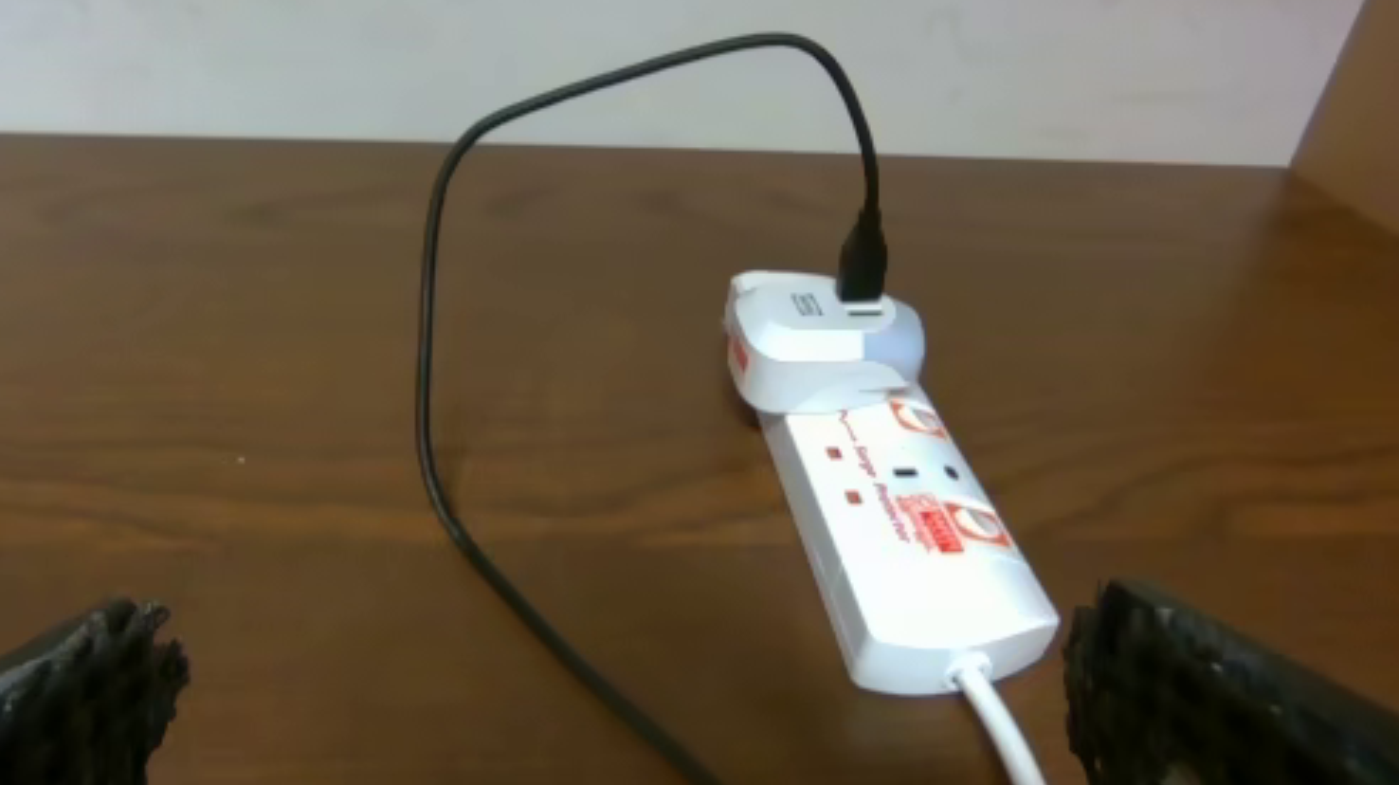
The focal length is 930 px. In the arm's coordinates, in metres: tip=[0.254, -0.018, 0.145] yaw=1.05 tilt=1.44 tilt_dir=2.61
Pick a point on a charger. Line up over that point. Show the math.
Charger: pixel (820, 345)
Where the gripper would land: below the image
Offset right in the image ≈ 0.084 m
Offset up in the image ≈ 0.225 m
Image right, in the arm's axes = (cos(yaw), sin(yaw)) = (cos(1.05), sin(1.05)) = (0.498, 0.867)
Image up, in the arm's axes = (-sin(yaw), cos(yaw)) = (-0.867, 0.498)
Move = offset right · image right + offset up · image up = 0.084 · (0.498, 0.867) + 0.225 · (-0.867, 0.498) = (-0.153, 0.185) m
New position = tip + move = (0.254, -0.018) + (-0.153, 0.185) = (0.101, 0.167) m
Length of the move = √((-0.153)² + 0.185²) = 0.240 m
Lined up to begin with (within 0.02 m)? 0.240 ≥ 0.02, so no
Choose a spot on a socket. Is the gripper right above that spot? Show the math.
Socket: pixel (908, 519)
Where the gripper would land: below the image
Offset right in the image ≈ 0.105 m
Offset up in the image ≈ 0.162 m
Image right, in the arm's axes = (cos(yaw), sin(yaw)) = (cos(1.05), sin(1.05)) = (0.498, 0.867)
Image up, in the arm's axes = (-sin(yaw), cos(yaw)) = (-0.867, 0.498)
Move = offset right · image right + offset up · image up = 0.105 · (0.498, 0.867) + 0.162 · (-0.867, 0.498) = (-0.088, 0.172) m
New position = tip + move = (0.254, -0.018) + (-0.088, 0.172) = (0.166, 0.154) m
Length of the move = √((-0.088)² + 0.172²) = 0.193 m
Lined up (within 0.02 m)? 0.193 ≥ 0.02, so no
